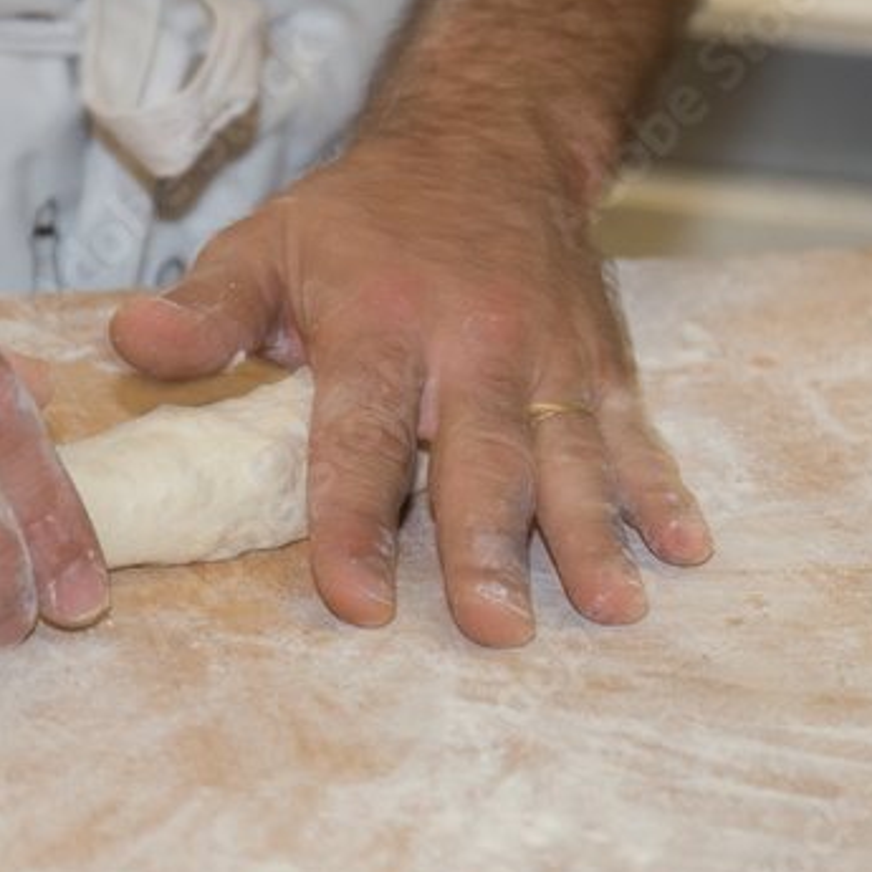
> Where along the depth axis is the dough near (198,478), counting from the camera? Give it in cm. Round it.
Close to 82 cm.
